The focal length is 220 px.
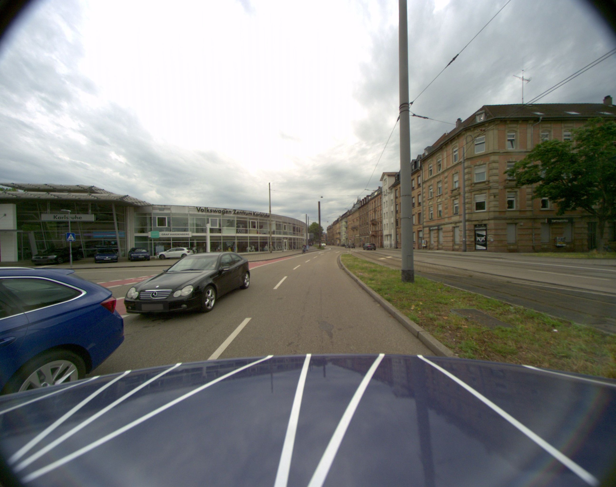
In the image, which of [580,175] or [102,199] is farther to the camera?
[102,199]

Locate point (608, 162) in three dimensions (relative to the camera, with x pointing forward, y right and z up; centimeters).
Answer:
(1725, 2390, 666)

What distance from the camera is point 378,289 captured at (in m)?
7.27

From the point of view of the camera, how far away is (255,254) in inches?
1404

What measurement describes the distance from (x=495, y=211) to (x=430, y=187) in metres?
12.0

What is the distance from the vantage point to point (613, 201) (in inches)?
675

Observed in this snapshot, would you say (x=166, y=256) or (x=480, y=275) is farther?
(x=166, y=256)

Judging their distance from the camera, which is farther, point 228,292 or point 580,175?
point 580,175

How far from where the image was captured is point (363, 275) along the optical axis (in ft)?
33.5

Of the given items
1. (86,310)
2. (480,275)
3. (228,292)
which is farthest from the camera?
(480,275)

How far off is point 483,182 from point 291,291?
2942 cm

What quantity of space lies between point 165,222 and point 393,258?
29193 mm

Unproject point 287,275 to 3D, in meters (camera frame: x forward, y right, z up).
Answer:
(11.68, -1.19, -1.60)

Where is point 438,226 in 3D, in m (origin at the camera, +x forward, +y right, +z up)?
(32.87, 19.69, 2.88)

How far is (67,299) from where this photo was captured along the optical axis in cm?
236

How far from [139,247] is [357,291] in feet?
95.0

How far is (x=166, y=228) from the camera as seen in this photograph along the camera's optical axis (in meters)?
33.6

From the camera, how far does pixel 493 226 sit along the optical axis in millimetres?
25205

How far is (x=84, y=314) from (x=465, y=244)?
3226cm

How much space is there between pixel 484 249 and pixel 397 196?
25.3 m

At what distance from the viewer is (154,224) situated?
107ft

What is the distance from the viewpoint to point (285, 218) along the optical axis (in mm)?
43958

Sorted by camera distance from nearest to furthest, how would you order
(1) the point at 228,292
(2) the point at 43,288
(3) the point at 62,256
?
(2) the point at 43,288 < (1) the point at 228,292 < (3) the point at 62,256
